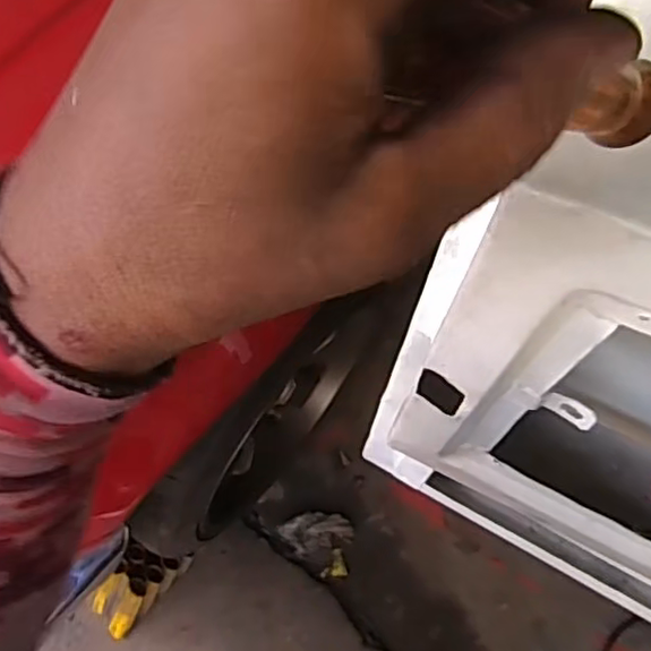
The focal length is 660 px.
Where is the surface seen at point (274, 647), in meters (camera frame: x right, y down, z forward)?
(-0.110, 0.590, 1.284)

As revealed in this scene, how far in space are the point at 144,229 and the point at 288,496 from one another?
136.8cm

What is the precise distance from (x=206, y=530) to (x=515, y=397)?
858 mm

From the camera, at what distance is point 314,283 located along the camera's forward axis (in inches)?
4.70

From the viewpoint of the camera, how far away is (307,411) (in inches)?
53.89

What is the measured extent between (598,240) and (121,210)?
0.503 feet

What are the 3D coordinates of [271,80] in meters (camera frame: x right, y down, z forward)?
(-0.009, -0.036, 0.094)

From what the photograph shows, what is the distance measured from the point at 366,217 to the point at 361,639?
137.0 centimetres

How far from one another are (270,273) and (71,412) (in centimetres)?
5.1

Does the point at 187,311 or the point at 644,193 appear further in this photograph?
the point at 644,193

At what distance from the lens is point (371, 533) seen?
1389 mm

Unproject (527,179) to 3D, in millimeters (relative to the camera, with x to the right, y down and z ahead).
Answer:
(57, -45, 207)

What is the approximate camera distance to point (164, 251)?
0.358ft

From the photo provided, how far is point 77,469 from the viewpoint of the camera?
0.539 feet

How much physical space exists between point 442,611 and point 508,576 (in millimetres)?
162

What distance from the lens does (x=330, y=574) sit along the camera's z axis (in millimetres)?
1369

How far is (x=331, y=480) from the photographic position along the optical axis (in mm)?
1454

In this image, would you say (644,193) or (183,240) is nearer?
(183,240)

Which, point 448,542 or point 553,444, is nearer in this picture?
point 553,444

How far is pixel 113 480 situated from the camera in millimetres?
823

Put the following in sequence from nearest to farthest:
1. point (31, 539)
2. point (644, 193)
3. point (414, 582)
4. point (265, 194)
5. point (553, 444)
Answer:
1. point (265, 194)
2. point (31, 539)
3. point (644, 193)
4. point (553, 444)
5. point (414, 582)

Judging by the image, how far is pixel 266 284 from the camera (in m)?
0.12

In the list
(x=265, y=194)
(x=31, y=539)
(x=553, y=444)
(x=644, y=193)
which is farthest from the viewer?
(x=553, y=444)
